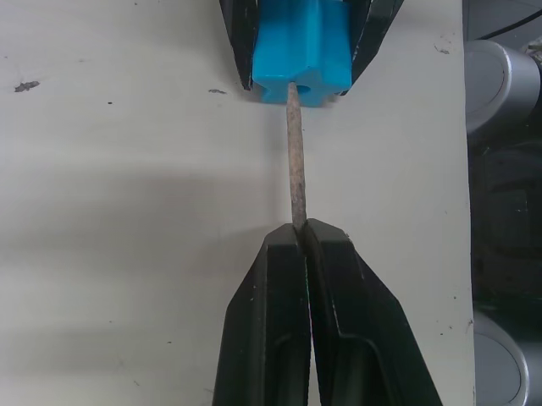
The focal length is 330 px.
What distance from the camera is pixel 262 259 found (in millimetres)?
76

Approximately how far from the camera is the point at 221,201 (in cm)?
10.6

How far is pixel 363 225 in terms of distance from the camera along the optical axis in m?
0.116

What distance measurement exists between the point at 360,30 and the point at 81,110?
86 millimetres

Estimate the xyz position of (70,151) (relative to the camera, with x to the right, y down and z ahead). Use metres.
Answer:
(-0.060, -0.015, 0.099)

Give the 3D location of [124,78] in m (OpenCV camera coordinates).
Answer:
(-0.046, -0.039, 0.104)

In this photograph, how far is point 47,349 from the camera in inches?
3.61

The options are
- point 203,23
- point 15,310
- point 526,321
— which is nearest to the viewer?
point 15,310

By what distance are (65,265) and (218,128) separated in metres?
0.061

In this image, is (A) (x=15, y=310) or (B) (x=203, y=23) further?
(B) (x=203, y=23)

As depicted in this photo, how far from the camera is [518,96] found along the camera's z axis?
271 mm

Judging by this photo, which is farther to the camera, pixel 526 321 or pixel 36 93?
pixel 526 321

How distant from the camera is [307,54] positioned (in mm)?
91

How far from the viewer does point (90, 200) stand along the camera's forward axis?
0.322 feet

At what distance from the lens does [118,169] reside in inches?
3.97

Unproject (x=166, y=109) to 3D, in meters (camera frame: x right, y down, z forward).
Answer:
(-0.033, -0.030, 0.106)

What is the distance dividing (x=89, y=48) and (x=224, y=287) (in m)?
0.086

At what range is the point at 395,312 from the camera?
0.063 metres

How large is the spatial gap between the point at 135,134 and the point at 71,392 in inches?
3.00

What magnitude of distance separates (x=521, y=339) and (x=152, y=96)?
30.0 cm

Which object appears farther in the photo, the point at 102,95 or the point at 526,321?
the point at 526,321

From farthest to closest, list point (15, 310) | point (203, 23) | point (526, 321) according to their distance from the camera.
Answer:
point (526, 321)
point (203, 23)
point (15, 310)
